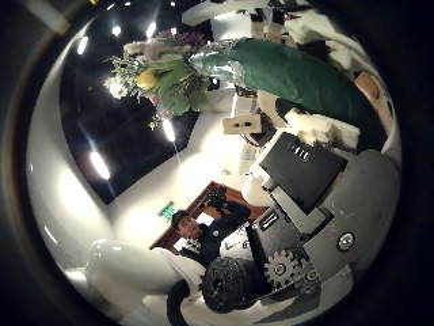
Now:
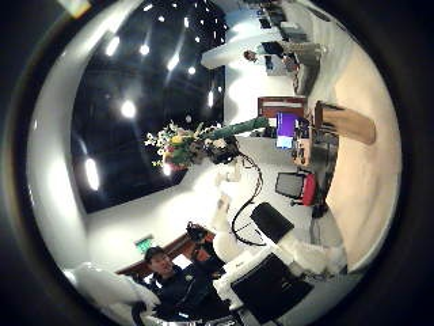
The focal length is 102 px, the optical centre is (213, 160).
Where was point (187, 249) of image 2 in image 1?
[207, 207]
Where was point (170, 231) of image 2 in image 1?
[188, 192]
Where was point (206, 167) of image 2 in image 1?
[210, 125]
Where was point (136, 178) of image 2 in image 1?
[143, 153]
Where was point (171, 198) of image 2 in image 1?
[182, 163]
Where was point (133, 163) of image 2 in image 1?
[136, 139]
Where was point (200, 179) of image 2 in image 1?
[206, 138]
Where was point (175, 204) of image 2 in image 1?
[187, 167]
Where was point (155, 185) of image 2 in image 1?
[163, 154]
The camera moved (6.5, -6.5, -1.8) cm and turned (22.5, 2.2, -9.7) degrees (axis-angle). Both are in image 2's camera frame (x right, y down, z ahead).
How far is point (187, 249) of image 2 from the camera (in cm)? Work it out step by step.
In image 1: (207, 207)
Lens distortion: too large to triangulate
Estimated depth ≈ 127.7 cm
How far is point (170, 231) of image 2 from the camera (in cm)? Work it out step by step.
In image 1: (188, 192)
Lens distortion: too large to triangulate
Estimated depth ≈ 143.6 cm
